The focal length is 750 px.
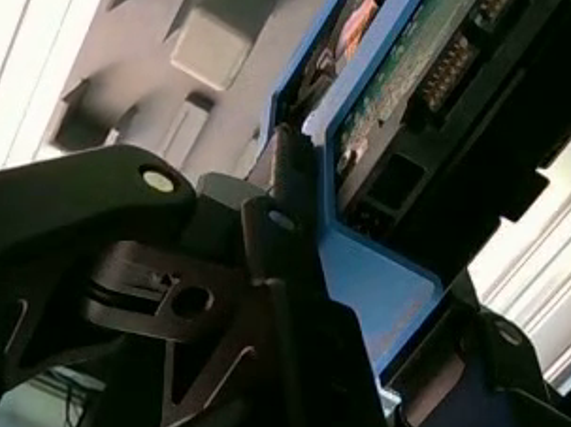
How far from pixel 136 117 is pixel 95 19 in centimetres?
6.3

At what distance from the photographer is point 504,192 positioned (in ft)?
0.429

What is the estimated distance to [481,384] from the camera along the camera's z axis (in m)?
0.115

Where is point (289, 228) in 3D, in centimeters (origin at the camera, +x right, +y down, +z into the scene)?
(0.1, 0.3, 12.0)

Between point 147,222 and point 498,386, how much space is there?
5.8cm

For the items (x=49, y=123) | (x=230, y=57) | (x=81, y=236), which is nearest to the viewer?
(x=81, y=236)

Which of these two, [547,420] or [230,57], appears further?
[230,57]

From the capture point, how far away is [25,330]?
9.6cm

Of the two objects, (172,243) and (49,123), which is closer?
(172,243)

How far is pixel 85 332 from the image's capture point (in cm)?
10.7

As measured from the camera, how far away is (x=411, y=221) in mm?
135

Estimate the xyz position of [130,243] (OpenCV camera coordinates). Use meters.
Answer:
(-0.022, 0.004, 0.105)

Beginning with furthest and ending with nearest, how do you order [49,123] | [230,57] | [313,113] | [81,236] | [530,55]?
[49,123] > [230,57] > [313,113] > [530,55] > [81,236]

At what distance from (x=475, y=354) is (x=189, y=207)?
5.3 cm

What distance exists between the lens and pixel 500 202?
13.2 centimetres

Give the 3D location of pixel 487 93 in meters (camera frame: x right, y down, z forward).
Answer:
(0.033, -0.020, 0.124)

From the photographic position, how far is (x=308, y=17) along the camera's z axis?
444mm

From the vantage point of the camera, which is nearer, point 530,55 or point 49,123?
point 530,55

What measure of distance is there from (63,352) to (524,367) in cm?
7.3

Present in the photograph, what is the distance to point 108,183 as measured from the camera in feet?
0.350

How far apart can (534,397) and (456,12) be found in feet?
0.209

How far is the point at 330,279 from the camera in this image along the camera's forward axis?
13.4cm

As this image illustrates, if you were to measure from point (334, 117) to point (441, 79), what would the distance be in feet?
0.127
